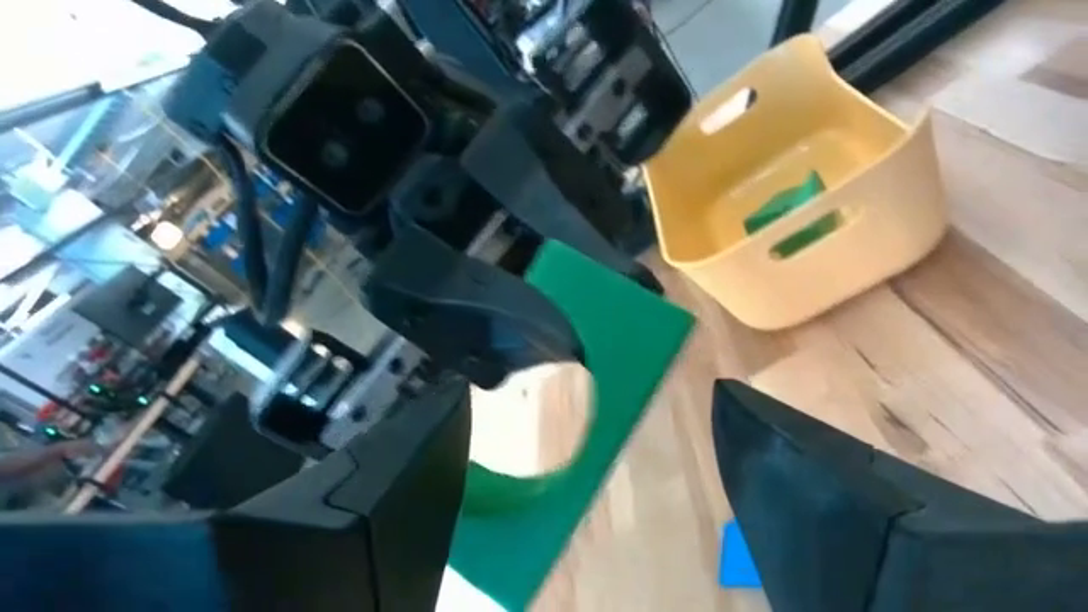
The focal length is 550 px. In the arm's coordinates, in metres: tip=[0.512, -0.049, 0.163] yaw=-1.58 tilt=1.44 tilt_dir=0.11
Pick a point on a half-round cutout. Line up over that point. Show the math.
Half-round cutout: pixel (531, 424)
Spot straight below the gripper: (598, 407)
Gap right in the picture ≈ -0.166 m
Gap up in the picture ≈ 0.248 m (as if seen from straight overhead; perspective puts the point's pixel below the landing spot)
Picture right, in the arm's axes = (cos(yaw), sin(yaw)) = (cos(-1.58), sin(-1.58)) = (-0.009, -1.000)
Picture up, in the arm's axes = (-sin(yaw), cos(yaw)) = (1.000, -0.009)
Move = gap right × picture right + gap up × picture up = -0.166 × (-0.009, -1.000) + 0.248 × (1.000, -0.009) = (0.249, 0.164) m
Goal = tip + move = (0.512, -0.049) + (0.249, 0.164) = (0.761, 0.115) m
Distance to move = √(0.249² + 0.164²) = 0.298 m
Lined up before the move (within 0.02 m)? 0.298 ≥ 0.02, so no
